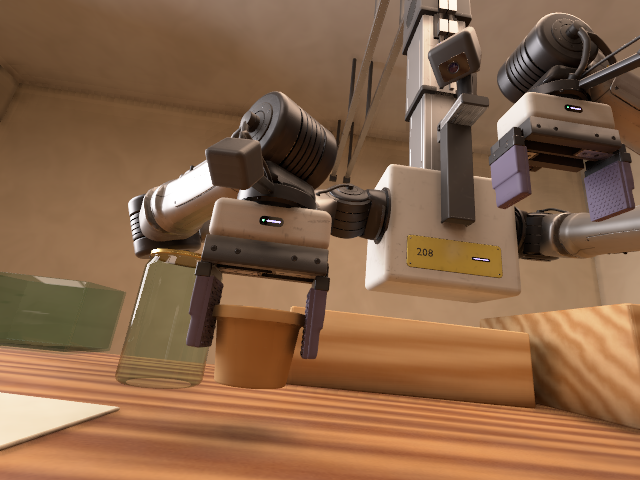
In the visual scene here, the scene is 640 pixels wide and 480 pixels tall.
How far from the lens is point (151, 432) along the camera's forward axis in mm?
216

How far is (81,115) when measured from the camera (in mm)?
3252

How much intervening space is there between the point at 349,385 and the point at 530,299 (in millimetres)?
3387

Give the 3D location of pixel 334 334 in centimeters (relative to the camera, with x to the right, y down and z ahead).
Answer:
(2.4, 15.5, 52.1)

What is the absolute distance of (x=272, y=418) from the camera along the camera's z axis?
0.286 meters

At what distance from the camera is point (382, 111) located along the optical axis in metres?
3.134

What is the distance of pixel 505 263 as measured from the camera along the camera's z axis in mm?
680

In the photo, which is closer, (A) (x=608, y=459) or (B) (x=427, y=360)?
(A) (x=608, y=459)

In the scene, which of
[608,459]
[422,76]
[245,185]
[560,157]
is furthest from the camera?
[422,76]

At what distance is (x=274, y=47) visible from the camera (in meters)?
2.563

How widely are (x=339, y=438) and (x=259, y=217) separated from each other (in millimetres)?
184

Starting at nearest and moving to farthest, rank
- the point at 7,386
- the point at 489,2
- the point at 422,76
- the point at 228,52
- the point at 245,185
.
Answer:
the point at 245,185
the point at 7,386
the point at 422,76
the point at 489,2
the point at 228,52

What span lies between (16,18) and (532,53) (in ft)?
12.493

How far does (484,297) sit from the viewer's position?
0.724m

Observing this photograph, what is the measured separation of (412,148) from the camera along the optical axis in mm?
874

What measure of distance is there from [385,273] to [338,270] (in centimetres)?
241.6

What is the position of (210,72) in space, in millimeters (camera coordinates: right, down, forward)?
(-994, -1520, 2884)

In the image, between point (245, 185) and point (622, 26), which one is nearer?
point (245, 185)

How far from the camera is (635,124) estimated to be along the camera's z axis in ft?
1.141

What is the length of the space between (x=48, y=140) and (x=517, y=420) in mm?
4190

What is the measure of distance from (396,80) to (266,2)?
3.930 ft

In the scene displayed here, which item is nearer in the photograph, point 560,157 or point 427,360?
point 560,157

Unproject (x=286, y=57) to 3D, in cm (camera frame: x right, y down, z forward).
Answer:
(-27.9, -151.8, 264.3)
